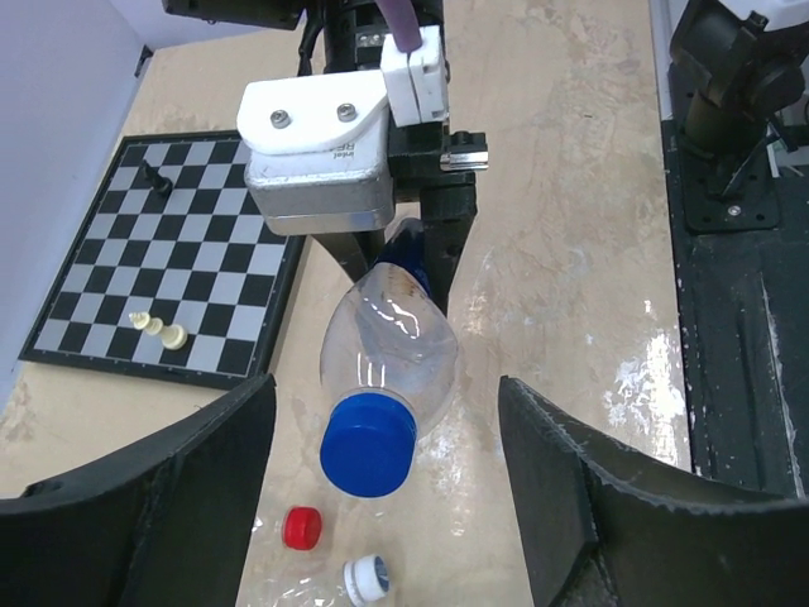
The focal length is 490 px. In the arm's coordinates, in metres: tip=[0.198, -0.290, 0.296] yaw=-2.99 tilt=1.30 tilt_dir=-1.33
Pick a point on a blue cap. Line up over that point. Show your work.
Blue cap: pixel (369, 439)
Spot straight below the gripper: (413, 411)
Offset right in the image ≈ -0.004 m
Offset up in the image ≈ -0.016 m
Image right, in the arm's axes = (cos(yaw), sin(yaw)) = (cos(-2.99), sin(-2.99)) = (-0.989, -0.151)
Image up, in the arm's axes = (-sin(yaw), cos(yaw)) = (0.151, -0.989)
Move = offset right × image right + offset up × image up = -0.004 × (-0.989, -0.151) + (-0.016) × (0.151, -0.989) = (0.002, 0.016) m
New position = tip + move = (0.198, -0.290) + (0.002, 0.016) = (0.200, -0.274) m
Length of the move = √(0.002² + 0.016²) = 0.016 m
Lined up already (within 0.02 m)? 0.016 < 0.02, so yes
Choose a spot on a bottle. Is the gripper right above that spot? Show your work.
Bottle: pixel (388, 354)
Spot straight below the gripper: (413, 411)
Offset right in the image ≈ -0.009 m
Offset up in the image ≈ 0.022 m
Image right, in the arm's axes = (cos(yaw), sin(yaw)) = (cos(-2.99), sin(-2.99)) = (-0.989, -0.151)
Image up, in the arm's axes = (-sin(yaw), cos(yaw)) = (0.151, -0.989)
Move = offset right × image right + offset up × image up = -0.009 × (-0.989, -0.151) + 0.022 × (0.151, -0.989) = (0.012, -0.020) m
New position = tip + move = (0.198, -0.290) + (0.012, -0.020) = (0.210, -0.310) m
Length of the move = √(0.012² + (-0.020)²) = 0.023 m
Lined up (within 0.02 m)? 0.023 ≥ 0.02, so no
